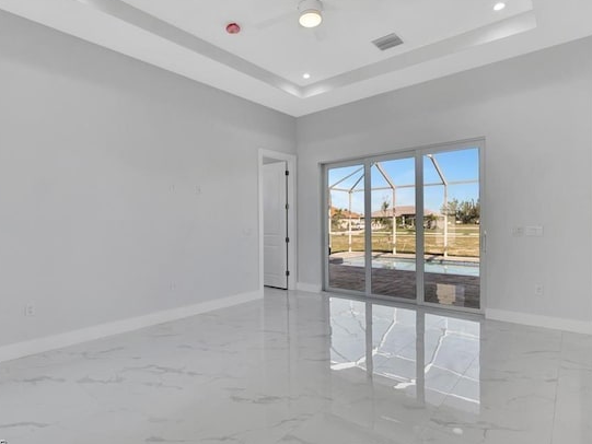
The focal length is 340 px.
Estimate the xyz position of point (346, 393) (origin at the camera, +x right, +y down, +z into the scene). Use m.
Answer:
(0.36, 1.23, 2.49)

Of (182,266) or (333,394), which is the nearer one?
(333,394)

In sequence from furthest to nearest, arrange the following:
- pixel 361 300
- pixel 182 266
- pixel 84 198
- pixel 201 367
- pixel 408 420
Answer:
pixel 361 300 > pixel 182 266 > pixel 84 198 > pixel 201 367 > pixel 408 420

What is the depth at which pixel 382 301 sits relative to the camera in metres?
5.35

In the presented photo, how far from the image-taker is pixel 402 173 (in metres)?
5.26

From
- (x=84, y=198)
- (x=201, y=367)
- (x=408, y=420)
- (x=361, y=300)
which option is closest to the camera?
(x=408, y=420)

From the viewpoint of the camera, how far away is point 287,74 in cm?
485

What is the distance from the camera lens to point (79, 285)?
3.49 meters

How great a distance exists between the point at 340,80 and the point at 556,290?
3.71m

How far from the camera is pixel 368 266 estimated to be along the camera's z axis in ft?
18.4

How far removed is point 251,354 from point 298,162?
12.9ft

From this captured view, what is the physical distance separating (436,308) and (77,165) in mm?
4798

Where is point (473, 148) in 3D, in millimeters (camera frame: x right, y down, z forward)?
(2312, -965, 4629)

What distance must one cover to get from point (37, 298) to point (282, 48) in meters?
3.75

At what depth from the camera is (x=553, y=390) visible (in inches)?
100

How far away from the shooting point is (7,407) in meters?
2.23

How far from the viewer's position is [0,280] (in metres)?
2.98

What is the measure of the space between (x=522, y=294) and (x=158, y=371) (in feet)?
13.4

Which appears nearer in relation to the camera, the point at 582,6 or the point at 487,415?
the point at 487,415

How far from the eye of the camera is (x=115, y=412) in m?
2.18

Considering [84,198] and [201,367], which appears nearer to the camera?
[201,367]

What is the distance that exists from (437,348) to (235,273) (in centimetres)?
294

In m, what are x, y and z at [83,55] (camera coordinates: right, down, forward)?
(-2.24, -1.75, 3.54)
